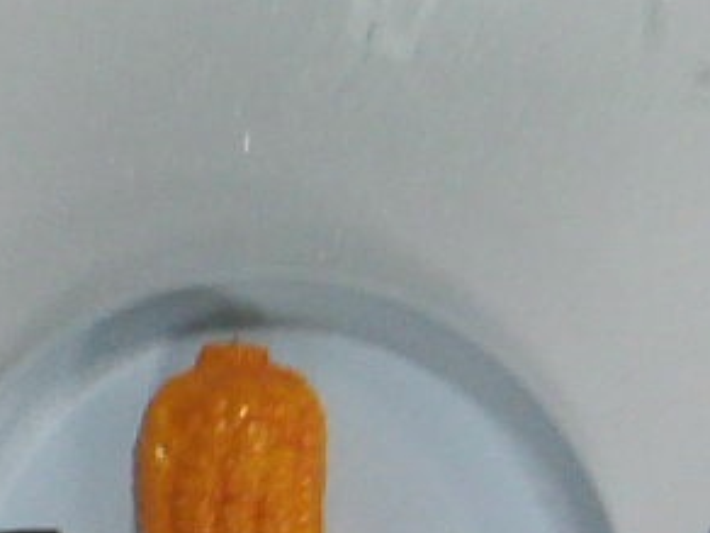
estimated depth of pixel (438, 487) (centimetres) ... 31
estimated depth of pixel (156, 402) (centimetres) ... 27
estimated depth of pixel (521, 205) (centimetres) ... 32
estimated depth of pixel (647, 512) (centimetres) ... 31
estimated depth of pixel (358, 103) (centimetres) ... 32
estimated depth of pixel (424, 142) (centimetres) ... 32
